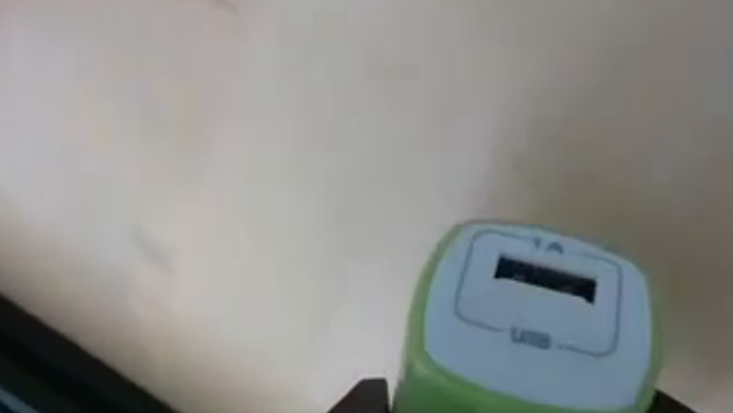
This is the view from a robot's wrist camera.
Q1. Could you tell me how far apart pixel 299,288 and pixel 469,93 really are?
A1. Around 4.9 cm.

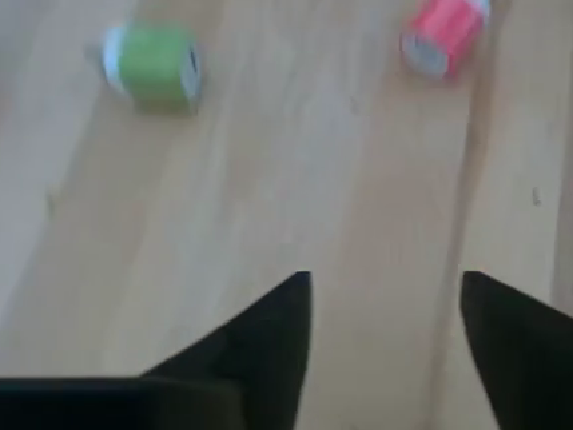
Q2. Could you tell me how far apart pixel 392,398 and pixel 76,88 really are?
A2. Around 21.1 cm.

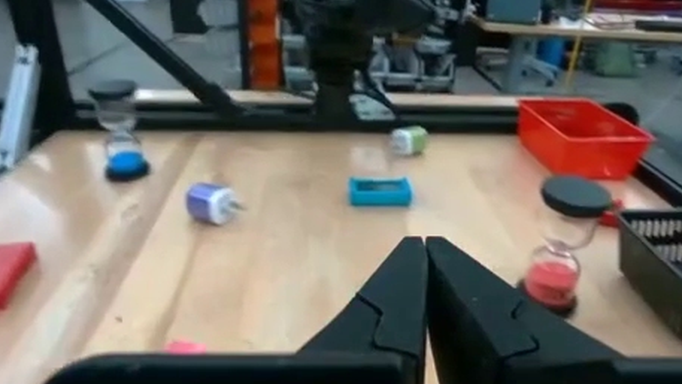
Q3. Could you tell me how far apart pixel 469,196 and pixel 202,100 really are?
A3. Around 36.1 cm.

